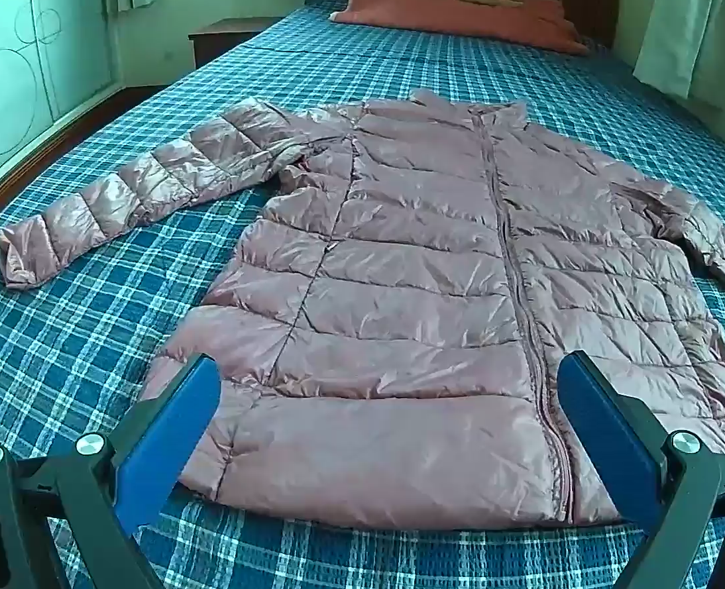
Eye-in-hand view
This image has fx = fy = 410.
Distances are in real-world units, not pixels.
Q1. How much distance lies between the spot at (308, 466) and the spot at (627, 456), point to point?
A1. Approx. 19.1 centimetres.

Q2. Of the two, the spot at (166, 98) and the bed seen at (57, 345), which one is farther back? Don't guess: give skip if it isn't shown.
A2. The spot at (166, 98).

Q3. Is a pink jacket in the frame?
A3. Yes.

